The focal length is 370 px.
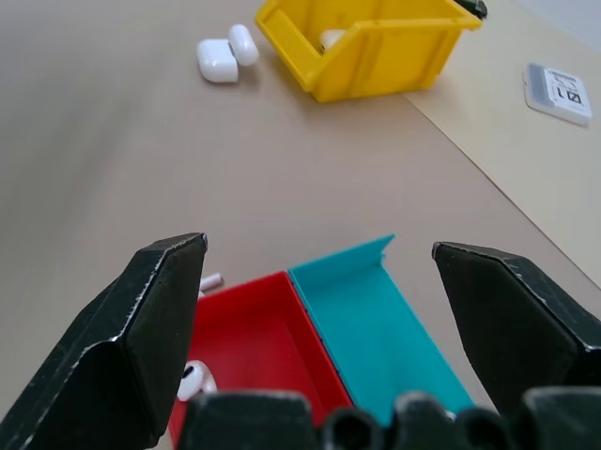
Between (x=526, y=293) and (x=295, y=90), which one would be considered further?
(x=295, y=90)

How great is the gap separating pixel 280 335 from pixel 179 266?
12.8cm

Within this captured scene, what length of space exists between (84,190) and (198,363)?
142mm

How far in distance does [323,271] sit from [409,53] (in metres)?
0.24

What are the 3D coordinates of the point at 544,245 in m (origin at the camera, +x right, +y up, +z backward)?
(0.192, -0.016, -0.283)

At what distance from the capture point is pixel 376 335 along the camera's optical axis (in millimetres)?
205

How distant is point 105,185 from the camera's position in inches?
9.58

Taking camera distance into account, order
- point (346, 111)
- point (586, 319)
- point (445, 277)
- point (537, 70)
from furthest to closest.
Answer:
point (537, 70)
point (346, 111)
point (445, 277)
point (586, 319)

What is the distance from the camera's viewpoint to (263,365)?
0.18 m

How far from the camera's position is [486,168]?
1.086ft

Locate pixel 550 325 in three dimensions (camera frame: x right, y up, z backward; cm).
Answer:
(4.3, -1.7, -6.1)

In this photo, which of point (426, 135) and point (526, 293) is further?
point (426, 135)

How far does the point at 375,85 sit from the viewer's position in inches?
13.84

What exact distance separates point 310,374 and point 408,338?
0.06 meters

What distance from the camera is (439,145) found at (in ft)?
1.11

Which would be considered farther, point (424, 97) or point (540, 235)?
point (424, 97)

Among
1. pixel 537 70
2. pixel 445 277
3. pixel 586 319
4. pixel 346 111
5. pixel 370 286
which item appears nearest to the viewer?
pixel 586 319

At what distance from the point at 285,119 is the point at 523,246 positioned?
21.5 centimetres

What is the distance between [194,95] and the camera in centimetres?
31.9

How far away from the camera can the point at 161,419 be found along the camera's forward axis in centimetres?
6.7

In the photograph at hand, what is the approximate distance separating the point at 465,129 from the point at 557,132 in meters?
0.12

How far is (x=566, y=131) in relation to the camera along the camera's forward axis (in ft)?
1.30

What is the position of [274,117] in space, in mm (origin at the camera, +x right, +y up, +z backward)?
(-18, 92, -320)
